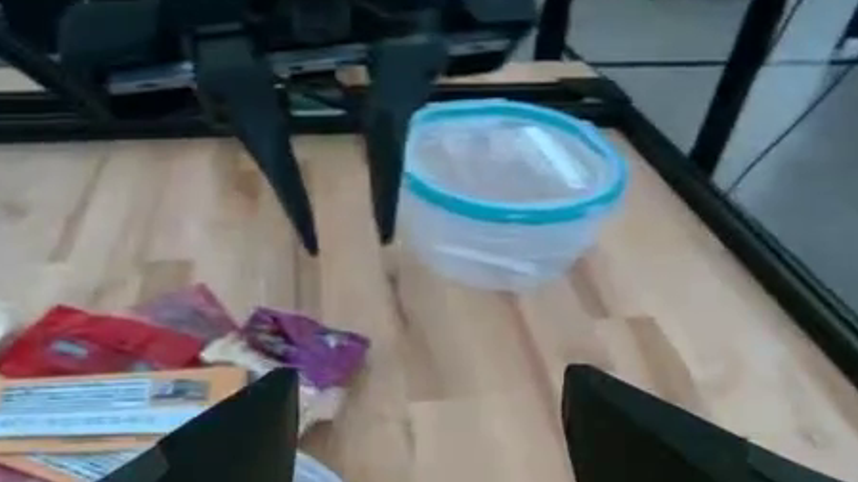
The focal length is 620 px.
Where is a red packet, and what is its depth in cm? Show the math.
Position in the image: (77, 343)
Edges: (14, 341), (197, 341)
Span in the image = 197 - 14 = 183 px
Physical span ≈ 11.2 cm
Depth = focal length · physical span / span in the image = 620 · 11.2 / 183 = 37.9 cm
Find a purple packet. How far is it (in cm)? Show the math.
Position in the image: (314, 347)
Edges: (244, 329), (358, 367)
Span in the image = √((358 - 244)² + (367 - 329)²) = 120 px
Physical span ≈ 6.9 cm
Depth = focal length · physical span / span in the image = 620 · 6.9 / 120 = 35.6 cm
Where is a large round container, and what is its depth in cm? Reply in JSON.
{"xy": [514, 180], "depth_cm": 41.4}
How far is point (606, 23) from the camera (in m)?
3.026
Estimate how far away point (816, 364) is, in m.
0.379
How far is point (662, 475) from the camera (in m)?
0.076
